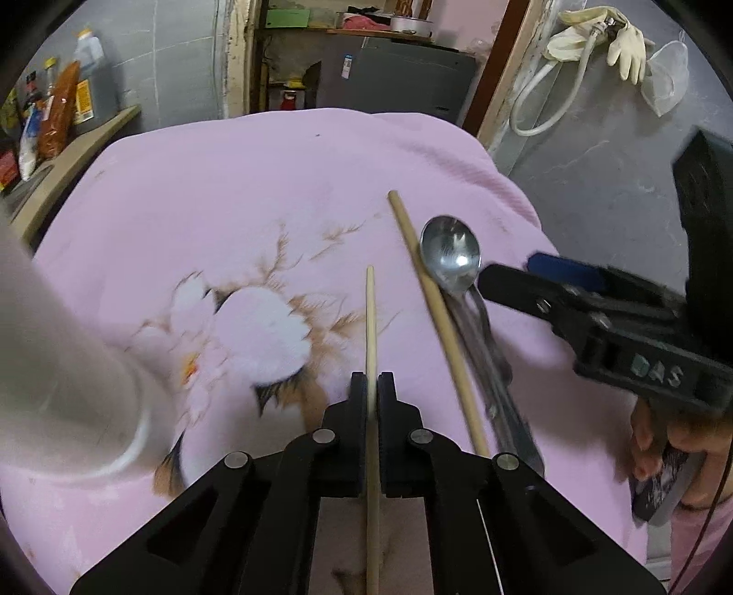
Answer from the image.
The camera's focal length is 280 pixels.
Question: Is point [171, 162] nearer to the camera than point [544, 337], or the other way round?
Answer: point [544, 337]

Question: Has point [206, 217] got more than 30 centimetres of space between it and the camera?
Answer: no

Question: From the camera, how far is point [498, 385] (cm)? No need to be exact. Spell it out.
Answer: thirteen centimetres

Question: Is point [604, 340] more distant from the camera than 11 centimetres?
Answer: no

